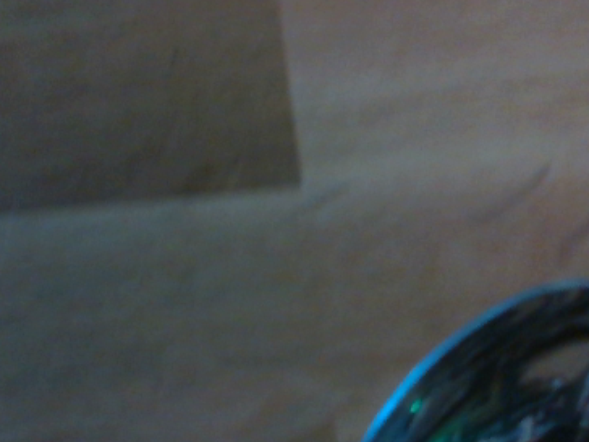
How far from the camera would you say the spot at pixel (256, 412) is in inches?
Approx. 8.3 in.

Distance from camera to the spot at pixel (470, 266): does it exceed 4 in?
Yes.

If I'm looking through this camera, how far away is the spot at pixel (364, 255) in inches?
Approx. 8.5 in.

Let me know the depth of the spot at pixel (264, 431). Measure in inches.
Approx. 8.3 in.

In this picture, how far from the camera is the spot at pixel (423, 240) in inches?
Approx. 8.5 in.

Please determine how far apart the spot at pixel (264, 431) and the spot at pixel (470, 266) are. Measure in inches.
Approx. 2.2 in.

